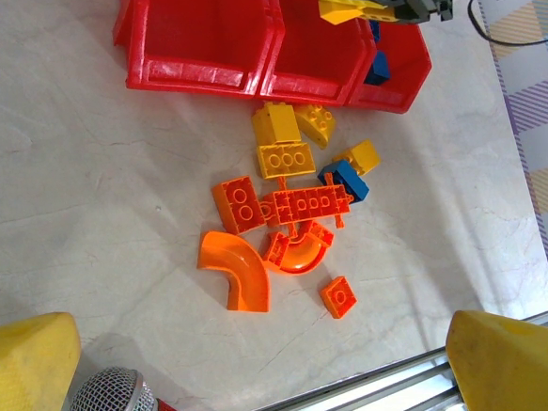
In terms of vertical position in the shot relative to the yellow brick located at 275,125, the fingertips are further down.
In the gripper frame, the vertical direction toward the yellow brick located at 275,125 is down.
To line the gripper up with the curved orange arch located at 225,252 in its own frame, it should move 0.029 meters to the left and 0.114 meters down.
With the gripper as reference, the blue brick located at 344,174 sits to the right.
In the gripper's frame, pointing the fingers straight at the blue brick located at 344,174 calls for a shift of 0.092 meters to the right and 0.084 meters down.
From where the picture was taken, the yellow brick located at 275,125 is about 0.360 meters away.
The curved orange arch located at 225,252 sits 0.228 meters from the gripper's fingertips.
